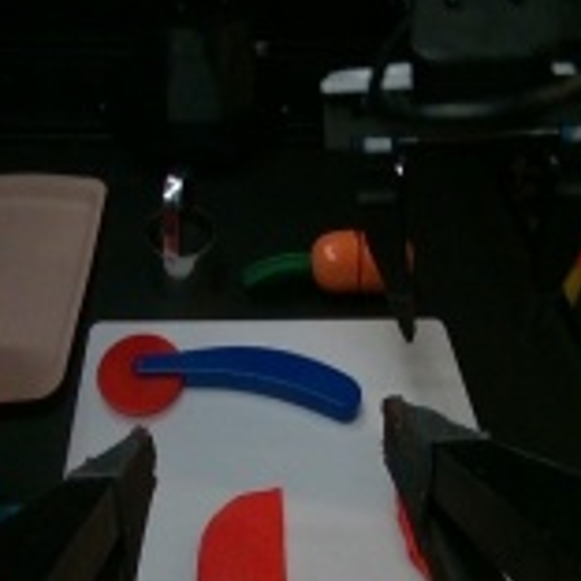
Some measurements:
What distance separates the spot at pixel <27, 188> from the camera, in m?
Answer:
Roughly 0.53 m.
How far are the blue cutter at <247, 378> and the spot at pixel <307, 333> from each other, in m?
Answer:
0.07 m
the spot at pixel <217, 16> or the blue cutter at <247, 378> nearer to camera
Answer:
Should be the blue cutter at <247, 378>.
